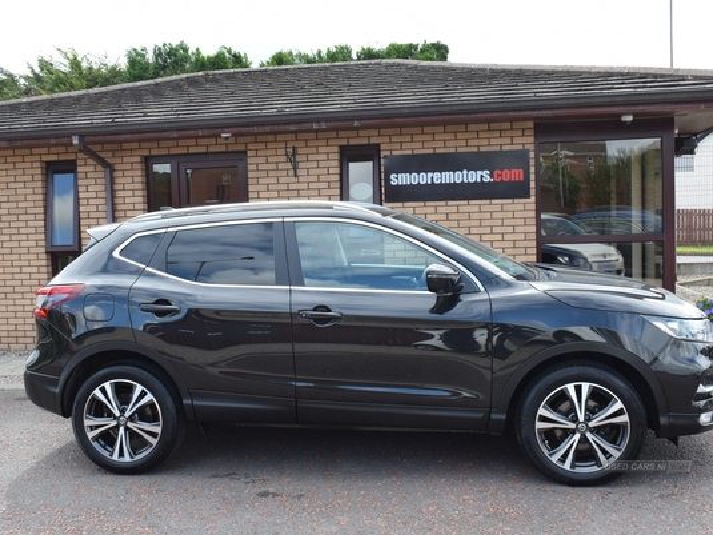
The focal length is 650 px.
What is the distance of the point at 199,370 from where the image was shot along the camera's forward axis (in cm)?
428

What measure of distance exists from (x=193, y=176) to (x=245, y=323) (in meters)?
4.85

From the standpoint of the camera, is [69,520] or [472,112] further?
[472,112]

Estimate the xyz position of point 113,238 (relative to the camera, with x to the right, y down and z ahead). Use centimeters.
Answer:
(-171, -21, 463)

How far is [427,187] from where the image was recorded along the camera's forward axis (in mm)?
7873

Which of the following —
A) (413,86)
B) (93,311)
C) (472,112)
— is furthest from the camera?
(413,86)

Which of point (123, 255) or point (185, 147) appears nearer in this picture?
point (123, 255)

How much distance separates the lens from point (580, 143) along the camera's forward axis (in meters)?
7.69

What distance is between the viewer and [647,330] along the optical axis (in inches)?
151

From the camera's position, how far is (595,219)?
7.78 metres

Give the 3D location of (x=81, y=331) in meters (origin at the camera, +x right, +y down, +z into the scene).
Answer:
(-1.83, 0.43, 4.40)

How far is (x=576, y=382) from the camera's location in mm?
3884

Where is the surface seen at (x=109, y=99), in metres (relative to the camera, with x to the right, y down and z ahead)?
(-3.78, -2.58, 10.11)

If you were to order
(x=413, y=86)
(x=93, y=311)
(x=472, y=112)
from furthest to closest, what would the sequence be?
1. (x=413, y=86)
2. (x=472, y=112)
3. (x=93, y=311)

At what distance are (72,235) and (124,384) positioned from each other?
16.7 feet

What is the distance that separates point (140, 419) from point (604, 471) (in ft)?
9.76

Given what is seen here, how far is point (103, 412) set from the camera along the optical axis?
14.6 ft

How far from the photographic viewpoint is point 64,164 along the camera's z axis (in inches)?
348

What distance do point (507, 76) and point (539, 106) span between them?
1902 millimetres

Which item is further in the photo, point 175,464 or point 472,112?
point 472,112

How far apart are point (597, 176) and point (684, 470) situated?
4.42 metres

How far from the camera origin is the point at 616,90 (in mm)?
7178

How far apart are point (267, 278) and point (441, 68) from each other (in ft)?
23.1
